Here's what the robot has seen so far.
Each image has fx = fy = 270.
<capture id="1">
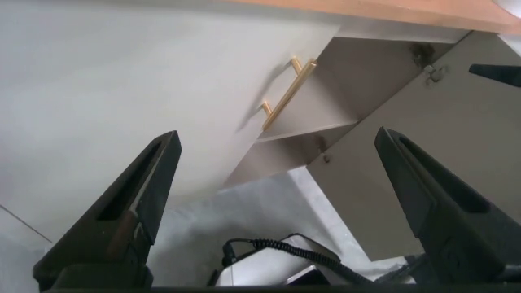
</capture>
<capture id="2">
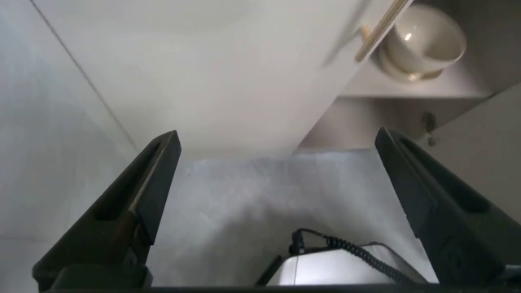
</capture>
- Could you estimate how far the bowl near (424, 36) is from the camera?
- Roughly 58.6 cm.
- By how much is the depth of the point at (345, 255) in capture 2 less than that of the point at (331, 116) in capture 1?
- 16.1 cm.
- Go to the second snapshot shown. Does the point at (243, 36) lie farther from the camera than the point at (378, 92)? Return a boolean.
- False
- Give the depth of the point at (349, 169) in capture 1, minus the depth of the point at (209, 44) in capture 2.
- 53.4 cm.
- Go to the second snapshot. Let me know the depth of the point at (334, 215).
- Roughly 83.3 cm.
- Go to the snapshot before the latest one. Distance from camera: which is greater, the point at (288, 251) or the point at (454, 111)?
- The point at (288, 251).
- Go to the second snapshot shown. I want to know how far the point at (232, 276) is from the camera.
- Roughly 72.1 cm.
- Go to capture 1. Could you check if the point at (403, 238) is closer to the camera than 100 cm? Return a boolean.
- True
